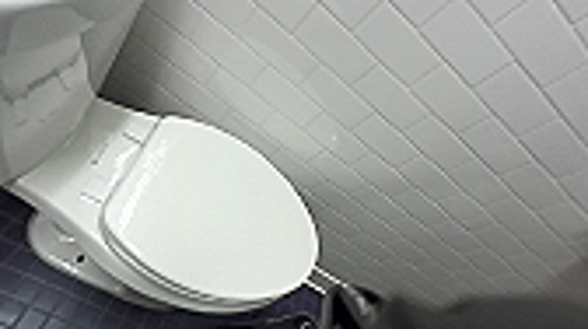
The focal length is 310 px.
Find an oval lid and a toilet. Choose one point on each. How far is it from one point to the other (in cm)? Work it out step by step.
Oval lid: at (208, 218), depth ≈ 60.2 cm
Toilet: at (173, 222), depth ≈ 55.7 cm
Offset in the image plane ≈ 5.1 cm
Depth offset = 60.2 − 55.7 = 4.5 cm
Total distance = √(offset in the image plane² + depth offset²) = √(5.1² + 4.5²) = 6.8 cm
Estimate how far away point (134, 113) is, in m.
0.640
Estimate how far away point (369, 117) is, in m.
0.656
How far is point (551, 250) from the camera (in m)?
0.788
